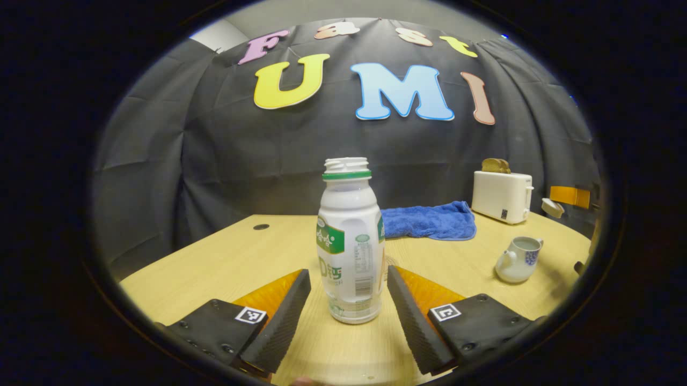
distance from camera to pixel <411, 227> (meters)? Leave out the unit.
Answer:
0.406
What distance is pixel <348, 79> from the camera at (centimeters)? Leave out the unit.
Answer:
52.1
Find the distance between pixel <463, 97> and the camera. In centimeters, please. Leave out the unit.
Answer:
48.6
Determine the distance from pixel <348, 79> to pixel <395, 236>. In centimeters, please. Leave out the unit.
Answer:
64.7
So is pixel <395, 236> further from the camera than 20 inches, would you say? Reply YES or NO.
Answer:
NO
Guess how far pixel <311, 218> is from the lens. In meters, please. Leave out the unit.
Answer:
0.625
